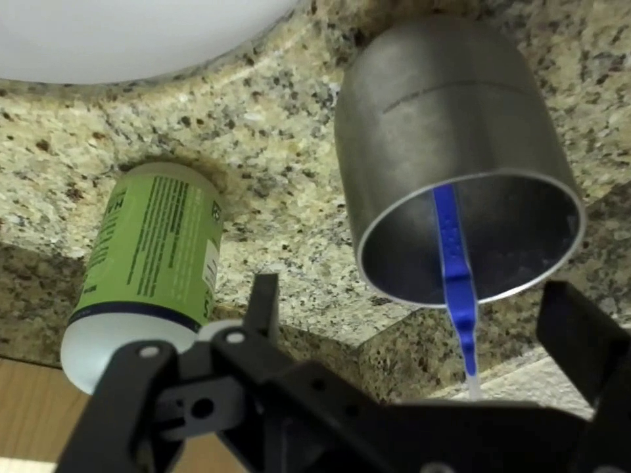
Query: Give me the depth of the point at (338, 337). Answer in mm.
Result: 466
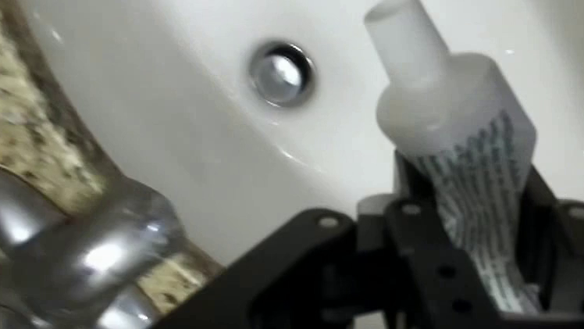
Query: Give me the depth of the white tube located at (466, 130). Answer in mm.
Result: 135
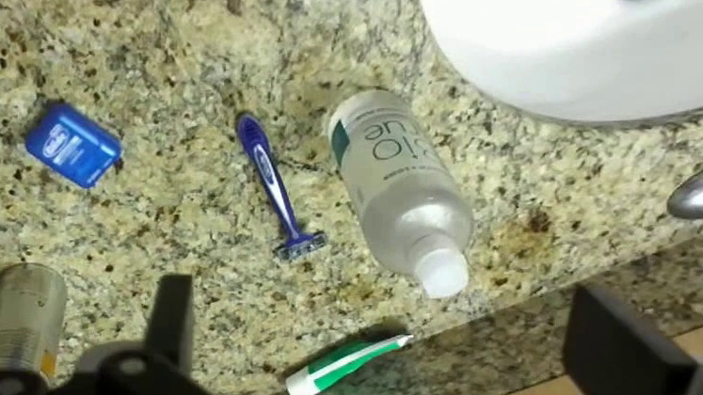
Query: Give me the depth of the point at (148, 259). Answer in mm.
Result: 503
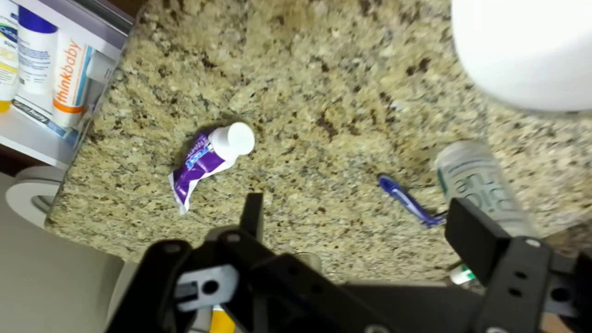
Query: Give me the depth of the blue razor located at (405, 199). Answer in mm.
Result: 404
